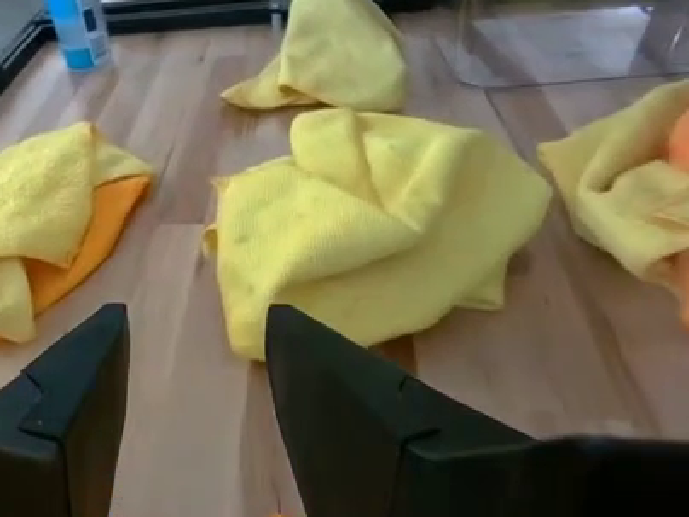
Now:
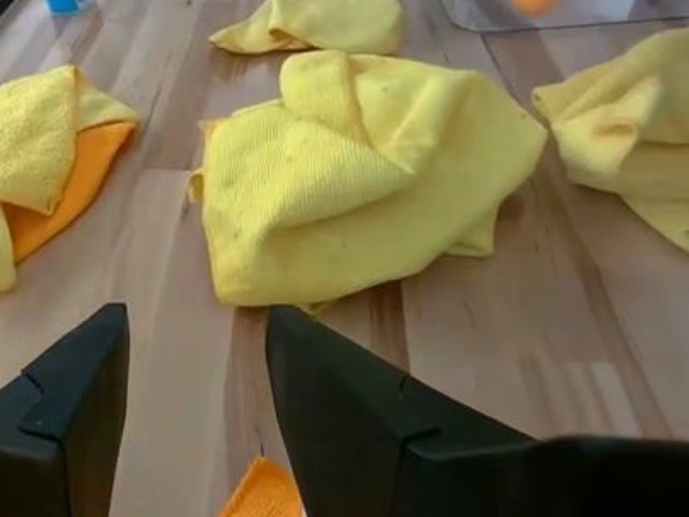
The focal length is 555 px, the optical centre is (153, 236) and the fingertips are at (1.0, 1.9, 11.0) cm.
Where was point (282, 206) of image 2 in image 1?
[294, 262]
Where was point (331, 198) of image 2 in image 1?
[342, 255]
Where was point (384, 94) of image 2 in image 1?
[391, 152]
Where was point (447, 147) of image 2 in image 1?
[453, 205]
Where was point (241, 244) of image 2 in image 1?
[255, 299]
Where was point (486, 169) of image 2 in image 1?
[493, 226]
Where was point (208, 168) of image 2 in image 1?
[222, 224]
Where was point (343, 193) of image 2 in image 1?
[353, 250]
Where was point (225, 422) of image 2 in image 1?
[242, 478]
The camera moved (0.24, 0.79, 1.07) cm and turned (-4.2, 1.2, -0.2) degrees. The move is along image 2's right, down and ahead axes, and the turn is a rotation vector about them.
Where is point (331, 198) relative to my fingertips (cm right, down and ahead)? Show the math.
Same point in image 1: (342, 255)
Lens distortion: small
Corrected for the turn = (342, 255) rotated by (4.2, -1.2, 0.2) degrees = (329, 215)
Disparity in y = 215 - 198 = 17 px
Pixels from centre = 215 - 236 = -21 px
Depth = (focal length · move down - pixels from centre · move ahead) / disparity = (555 · 0.79 - (-21) · 1.07) / 17 = (438.45 - (-22.47)) / 17 = 460.92 / 17 = 27.1 cm
Right of the camera = (x - centre x) · depth / focal length = (331 - 153) · 27.1 / 555 = 8.7 cm
Down from the camera = (y - centre y) · depth / focal length = (198 - 236) · 27.1 / 555 = -1.9 cm
From the fingertips = (right, down, depth) - fingertips = (8.7, -1.9, 27.1) - (1.0, 1.9, 11.0) = (7.7, -3.8, 16.1) cm
Between the fingers? no
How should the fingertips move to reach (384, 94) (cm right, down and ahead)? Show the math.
Same point in image 1: (391, 152)
Lens distortion: small
Corrected for the turn = (391, 152) rotated by (4.2, -1.2, 0.2) degrees = (381, 112)
Disparity in y = 112 - 94 = 18 px
Pixels from centre = 112 - 236 = -124 px
Depth = (focal length · move down - pixels from centre · move ahead) / disparity = (555 · 0.79 - (-124) · 1.07) / 18 = (438.45 - (-132.68)) / 18 = 571.13 / 18 = 31.7 cm
Right of the camera = (x - centre x) · depth / focal length = (384 - 153) · 31.7 / 555 = 13.2 cm
Down from the camera = (y - centre y) · depth / focal length = (94 - 236) · 31.7 / 555 = -8.1 cm
From the fingertips = (right, down, depth) - fingertips = (13.2, -8.1, 31.7) - (1.0, 1.9, 11.0) = (12.2, -10.0, 20.7) cm
Between the fingers? no
